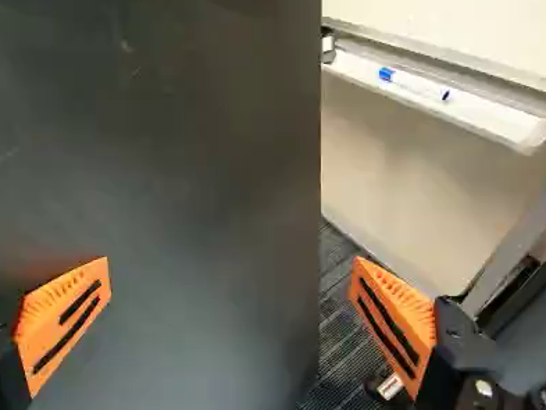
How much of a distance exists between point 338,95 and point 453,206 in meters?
0.403

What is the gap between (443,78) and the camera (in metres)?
0.564

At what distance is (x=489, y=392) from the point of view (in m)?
0.115

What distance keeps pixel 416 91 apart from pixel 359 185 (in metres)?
0.520

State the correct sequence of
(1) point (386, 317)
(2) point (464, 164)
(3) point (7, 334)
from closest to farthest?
(3) point (7, 334)
(1) point (386, 317)
(2) point (464, 164)

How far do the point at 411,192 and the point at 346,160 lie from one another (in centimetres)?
21.6

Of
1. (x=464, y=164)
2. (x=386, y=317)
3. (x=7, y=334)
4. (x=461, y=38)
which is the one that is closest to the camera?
(x=7, y=334)

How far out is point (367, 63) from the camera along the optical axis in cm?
63.4

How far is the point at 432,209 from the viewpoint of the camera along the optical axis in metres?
0.909

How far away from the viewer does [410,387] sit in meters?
0.140

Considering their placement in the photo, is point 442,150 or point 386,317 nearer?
point 386,317

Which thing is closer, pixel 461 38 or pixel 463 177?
pixel 461 38

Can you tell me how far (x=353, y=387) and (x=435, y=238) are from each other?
0.441m

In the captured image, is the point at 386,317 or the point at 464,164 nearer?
the point at 386,317

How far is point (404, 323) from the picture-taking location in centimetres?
14.2

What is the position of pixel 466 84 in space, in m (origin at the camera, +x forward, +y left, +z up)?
(0.557, -0.293, 0.189)

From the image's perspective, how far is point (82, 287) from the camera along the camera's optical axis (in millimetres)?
146

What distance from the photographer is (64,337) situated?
0.450ft

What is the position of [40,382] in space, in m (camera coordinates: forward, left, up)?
(0.122, 0.093, -0.072)

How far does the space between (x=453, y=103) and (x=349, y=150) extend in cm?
48.6

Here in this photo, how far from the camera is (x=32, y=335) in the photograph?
0.370 feet

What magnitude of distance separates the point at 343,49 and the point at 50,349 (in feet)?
2.274

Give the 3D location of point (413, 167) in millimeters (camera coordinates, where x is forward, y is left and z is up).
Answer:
(887, -341, 96)
